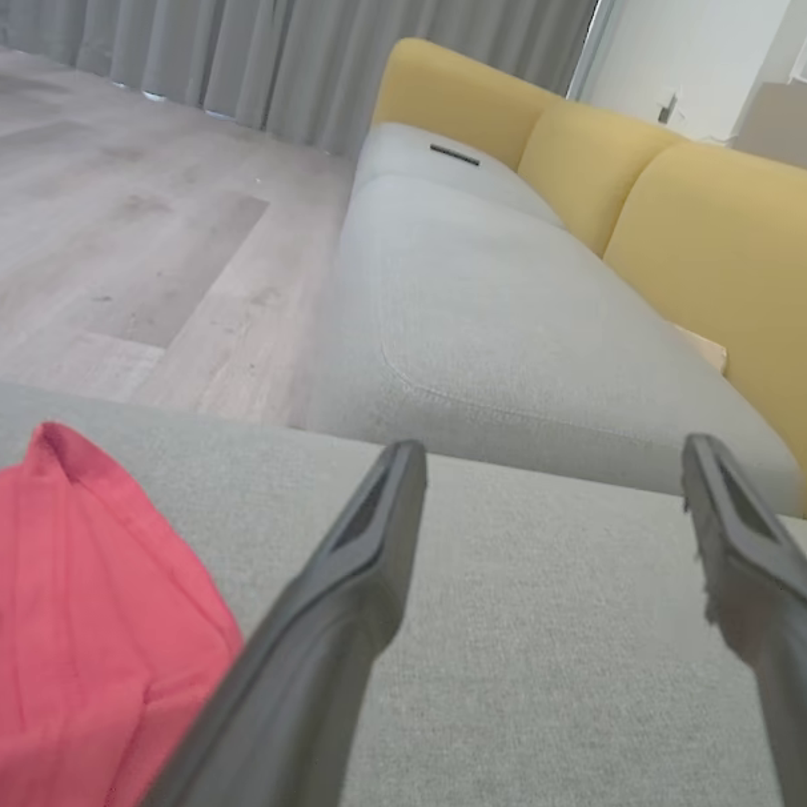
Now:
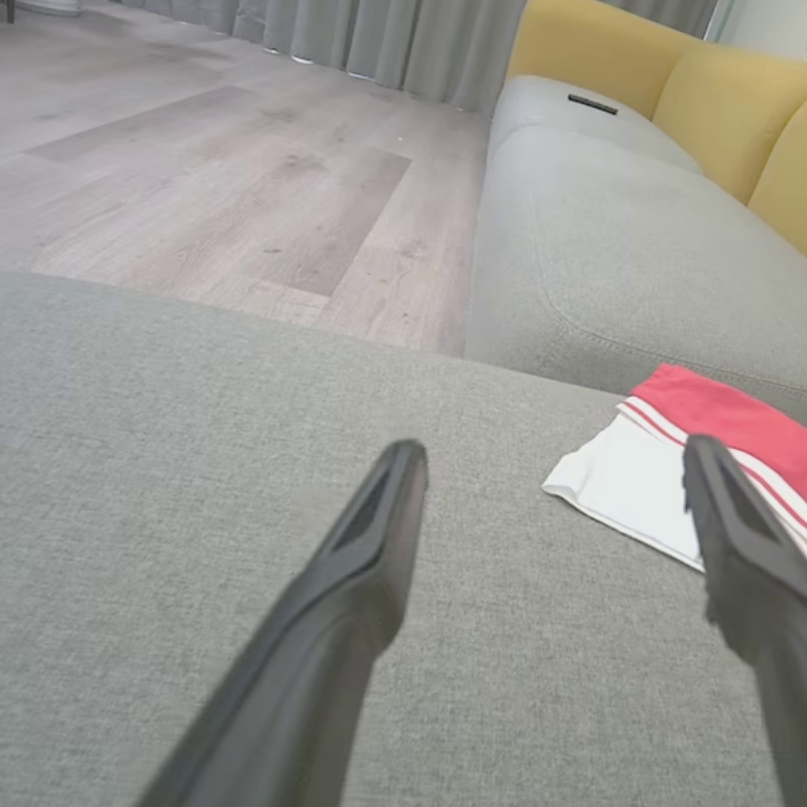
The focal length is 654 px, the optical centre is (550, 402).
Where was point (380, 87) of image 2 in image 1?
[239, 126]
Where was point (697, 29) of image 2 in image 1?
[560, 86]
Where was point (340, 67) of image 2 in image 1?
[196, 104]
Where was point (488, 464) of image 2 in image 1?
[267, 547]
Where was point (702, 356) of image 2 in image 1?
[538, 410]
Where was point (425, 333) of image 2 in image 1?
[274, 385]
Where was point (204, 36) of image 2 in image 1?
[42, 67]
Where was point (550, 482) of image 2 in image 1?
hidden
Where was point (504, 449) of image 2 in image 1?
[289, 529]
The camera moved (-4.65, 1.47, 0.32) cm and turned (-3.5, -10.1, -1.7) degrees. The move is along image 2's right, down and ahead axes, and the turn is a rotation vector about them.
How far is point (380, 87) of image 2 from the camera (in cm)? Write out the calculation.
Same point in image 1: (239, 126)
Lens distortion: small
With the camera's turn undone = (239, 126) rotated by (3.5, 10.1, 1.7) degrees = (373, 90)
Parallax in x = 373 - 380 = -7 px, too small to triangulate
Depth by eye ≈ 325.0 cm
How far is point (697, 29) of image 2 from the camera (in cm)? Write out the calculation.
Same point in image 1: (560, 86)
Lens distortion: small
With the camera's turn undone = (560, 86) rotated by (3.5, 10.1, 1.7) degrees = (690, 30)
Parallax in x = 690 - 697 = -7 px, too small to triangulate
Depth by eye ≈ 334.6 cm
